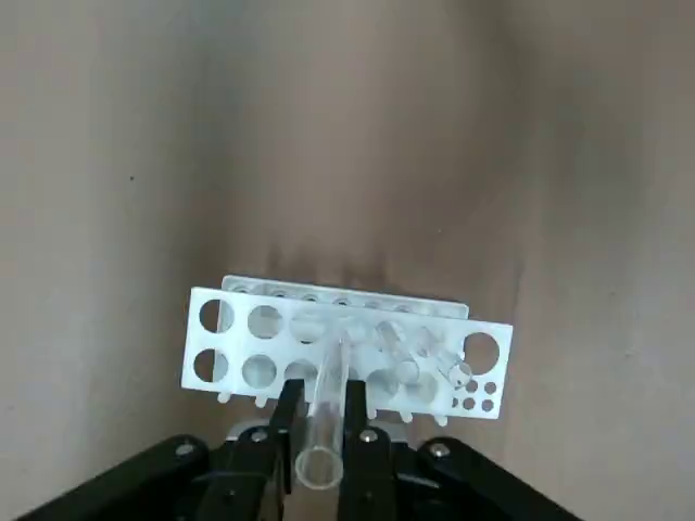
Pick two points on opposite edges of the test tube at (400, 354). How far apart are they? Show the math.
Physical span: about 4.7 cm
Edges: (387, 322), (412, 384)
Span in the image = sqrt((412 - 387)^2 + (384 - 322)^2) = 67 px
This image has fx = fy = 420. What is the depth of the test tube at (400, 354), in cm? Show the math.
Depth = focal length * physical span / span in the image = 420 * 4.7 / 67 = 29.5 cm
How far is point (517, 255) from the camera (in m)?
0.39
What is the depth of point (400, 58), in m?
0.37
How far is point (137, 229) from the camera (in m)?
0.37
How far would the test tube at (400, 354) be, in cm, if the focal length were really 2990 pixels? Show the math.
Depth = focal length * physical span / span in the image = 2990 * 4.7 / 67 = 209.7 cm
